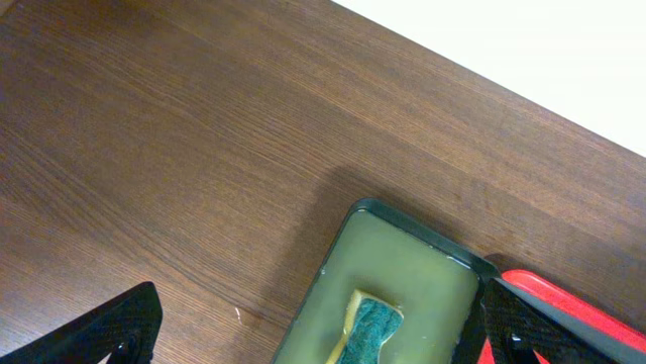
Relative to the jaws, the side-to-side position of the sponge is 5.1 centimetres right.
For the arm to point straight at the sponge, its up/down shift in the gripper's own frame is 19.9 centimetres down.
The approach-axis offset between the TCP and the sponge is 16.8 centimetres.
